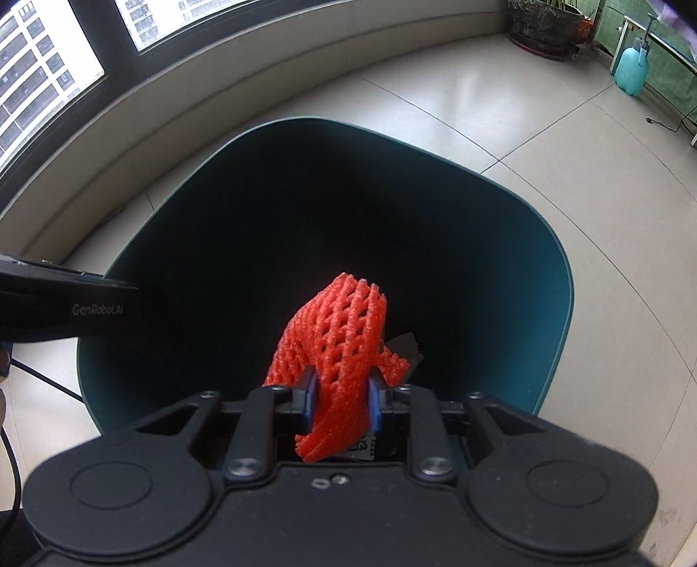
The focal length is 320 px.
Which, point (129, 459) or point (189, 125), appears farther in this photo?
point (189, 125)

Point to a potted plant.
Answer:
[544,26]

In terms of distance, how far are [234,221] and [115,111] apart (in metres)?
0.576

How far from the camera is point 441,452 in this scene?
0.200ft

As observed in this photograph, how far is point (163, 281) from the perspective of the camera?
0.680 feet

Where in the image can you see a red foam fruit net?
[343,344]

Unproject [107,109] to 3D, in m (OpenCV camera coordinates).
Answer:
(-0.509, -0.394, 0.454)

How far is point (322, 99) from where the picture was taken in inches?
26.67

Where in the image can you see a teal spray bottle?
(631, 70)

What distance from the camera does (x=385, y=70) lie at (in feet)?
2.364

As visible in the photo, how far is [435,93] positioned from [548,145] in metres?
0.300

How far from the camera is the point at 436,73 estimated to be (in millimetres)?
703

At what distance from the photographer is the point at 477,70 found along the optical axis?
0.704 metres

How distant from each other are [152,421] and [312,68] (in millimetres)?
873

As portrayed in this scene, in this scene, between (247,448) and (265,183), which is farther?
(265,183)

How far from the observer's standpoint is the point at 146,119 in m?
0.532

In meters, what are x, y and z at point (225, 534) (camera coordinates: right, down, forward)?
(-0.019, 0.038, 0.037)

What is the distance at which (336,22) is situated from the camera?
607mm

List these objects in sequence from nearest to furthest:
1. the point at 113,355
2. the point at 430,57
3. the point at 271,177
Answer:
1. the point at 113,355
2. the point at 271,177
3. the point at 430,57

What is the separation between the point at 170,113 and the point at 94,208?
0.291 m
